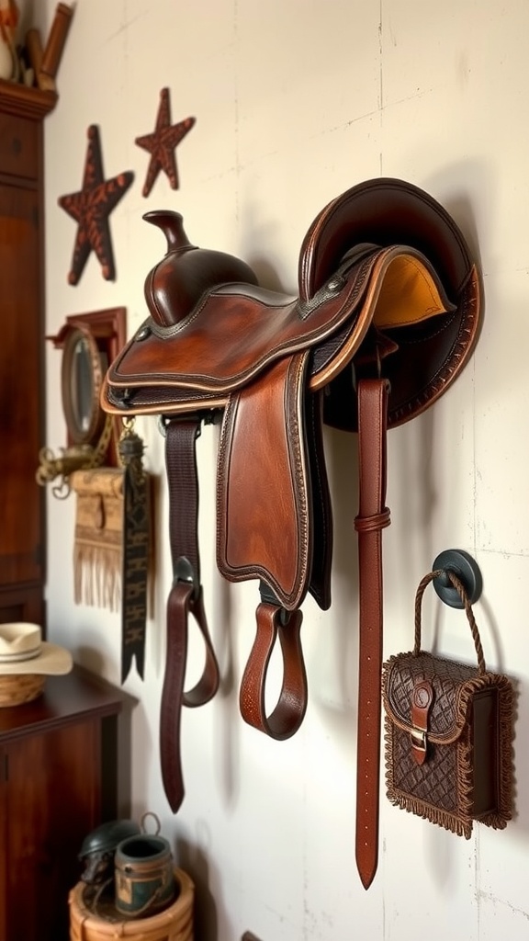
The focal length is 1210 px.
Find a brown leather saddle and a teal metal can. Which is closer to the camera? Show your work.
Brown leather saddle: pixel (277, 416), depth ≈ 140.2 cm
Teal metal can: pixel (143, 875), depth ≈ 179.7 cm
Compare the depths: 140.2 < 179.7
Closer to the camera: brown leather saddle
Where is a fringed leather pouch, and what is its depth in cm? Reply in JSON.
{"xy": [448, 733], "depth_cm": 137.3}
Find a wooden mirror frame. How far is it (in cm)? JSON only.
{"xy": [99, 343], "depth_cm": 208.5}
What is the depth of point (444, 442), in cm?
147.9
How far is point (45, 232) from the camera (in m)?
2.305
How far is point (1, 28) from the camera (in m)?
2.183
